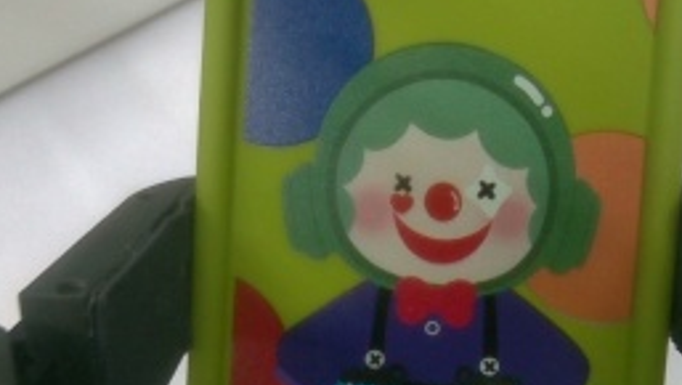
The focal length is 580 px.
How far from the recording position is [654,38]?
0.08 m

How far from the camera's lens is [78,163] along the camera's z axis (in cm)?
26.8

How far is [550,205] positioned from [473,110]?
1.8cm

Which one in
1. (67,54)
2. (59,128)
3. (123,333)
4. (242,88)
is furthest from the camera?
(67,54)

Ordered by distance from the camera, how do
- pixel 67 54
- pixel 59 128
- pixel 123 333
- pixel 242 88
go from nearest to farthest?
1. pixel 123 333
2. pixel 242 88
3. pixel 59 128
4. pixel 67 54

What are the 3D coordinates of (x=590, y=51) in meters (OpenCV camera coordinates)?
(0.035, -0.020, 0.079)

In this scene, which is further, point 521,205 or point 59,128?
point 59,128

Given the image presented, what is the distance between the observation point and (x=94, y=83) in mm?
300

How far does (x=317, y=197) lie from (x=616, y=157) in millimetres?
43

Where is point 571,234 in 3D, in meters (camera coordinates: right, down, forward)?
(0.033, 0.006, 0.081)

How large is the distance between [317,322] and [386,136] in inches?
1.16

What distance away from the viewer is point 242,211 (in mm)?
86

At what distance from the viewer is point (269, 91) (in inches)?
3.29

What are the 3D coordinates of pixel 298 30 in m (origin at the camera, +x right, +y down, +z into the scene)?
(-0.006, -0.023, 0.082)

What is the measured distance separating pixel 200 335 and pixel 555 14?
7.0 cm

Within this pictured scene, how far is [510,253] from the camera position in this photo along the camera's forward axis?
0.08 meters

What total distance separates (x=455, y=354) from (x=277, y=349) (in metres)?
0.03

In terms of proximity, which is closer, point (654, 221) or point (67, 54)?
point (654, 221)

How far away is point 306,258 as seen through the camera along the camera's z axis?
0.280 ft

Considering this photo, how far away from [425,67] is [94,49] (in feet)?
0.93

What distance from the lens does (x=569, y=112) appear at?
0.08 m

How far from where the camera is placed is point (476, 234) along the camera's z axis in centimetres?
8.2
